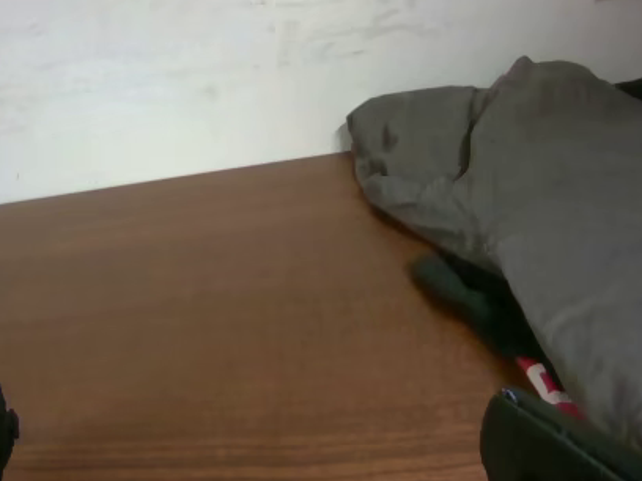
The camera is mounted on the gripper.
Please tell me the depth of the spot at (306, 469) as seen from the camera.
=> 27.4 centimetres.
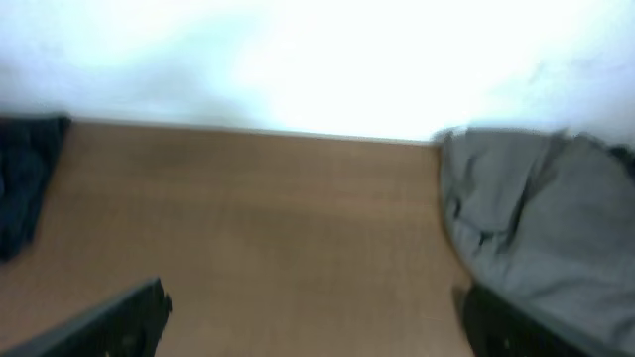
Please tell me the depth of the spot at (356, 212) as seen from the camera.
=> 51.8 centimetres.
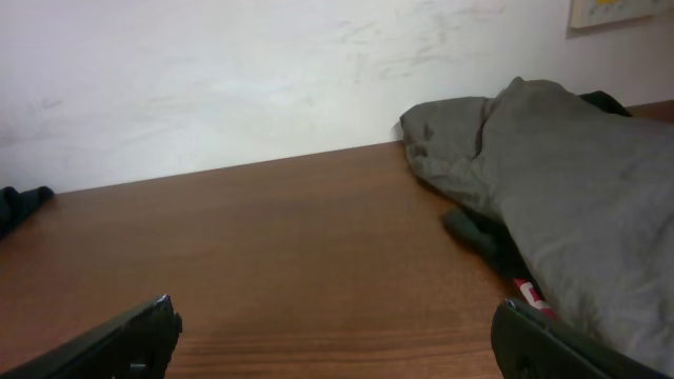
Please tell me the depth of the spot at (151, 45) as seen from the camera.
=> 55.2 centimetres.
